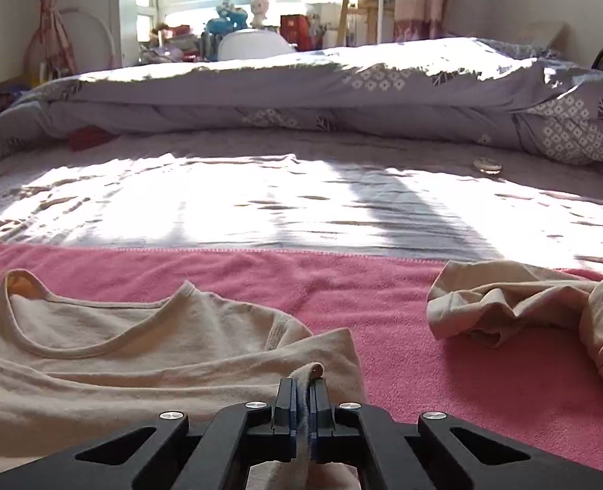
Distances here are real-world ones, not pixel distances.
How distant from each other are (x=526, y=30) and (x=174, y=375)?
200.6 cm

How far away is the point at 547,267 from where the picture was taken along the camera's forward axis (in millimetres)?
375

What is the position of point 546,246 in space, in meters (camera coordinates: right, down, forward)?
(0.305, -0.008, 0.418)

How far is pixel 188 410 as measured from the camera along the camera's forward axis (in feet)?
0.538

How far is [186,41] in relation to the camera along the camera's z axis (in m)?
2.443

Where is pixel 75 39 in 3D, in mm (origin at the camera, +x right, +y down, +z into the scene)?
(-1403, -1347, 1896)

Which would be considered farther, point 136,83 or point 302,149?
point 136,83

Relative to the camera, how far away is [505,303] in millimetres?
233

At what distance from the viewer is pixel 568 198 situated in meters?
0.570

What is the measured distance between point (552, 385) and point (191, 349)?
0.816ft

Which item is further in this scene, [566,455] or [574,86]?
[574,86]

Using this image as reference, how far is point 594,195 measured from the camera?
0.607 meters

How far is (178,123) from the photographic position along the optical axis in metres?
0.860

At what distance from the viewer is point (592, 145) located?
2.398ft

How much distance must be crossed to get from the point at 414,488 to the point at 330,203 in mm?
455

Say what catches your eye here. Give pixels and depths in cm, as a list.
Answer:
- grey quilt [322,88]: 81.3 cm
- beige T-shirt [53,374]: 20.6 cm
- pink towel [379,301]: 31.4 cm

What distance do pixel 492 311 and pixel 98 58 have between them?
2550mm

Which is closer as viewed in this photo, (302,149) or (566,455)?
(566,455)
